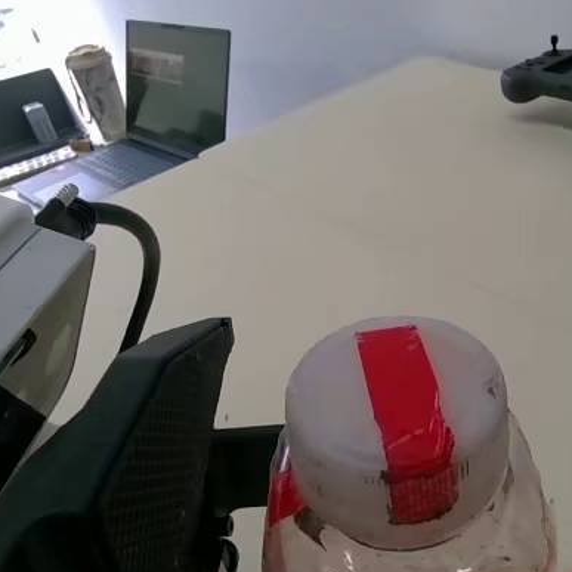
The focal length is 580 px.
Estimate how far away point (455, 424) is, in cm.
8.5
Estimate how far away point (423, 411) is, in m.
0.087
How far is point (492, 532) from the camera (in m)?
0.093
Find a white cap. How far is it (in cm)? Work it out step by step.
Pixel: (395, 402)
Endpoints: (396, 318), (396, 549)
Size in pixels = 549 - 318 = 231 px
Real size ≈ 3.7 cm
Distance = focal length · real size / size in pixels = 580 · 3.7 / 231 = 9.3 cm
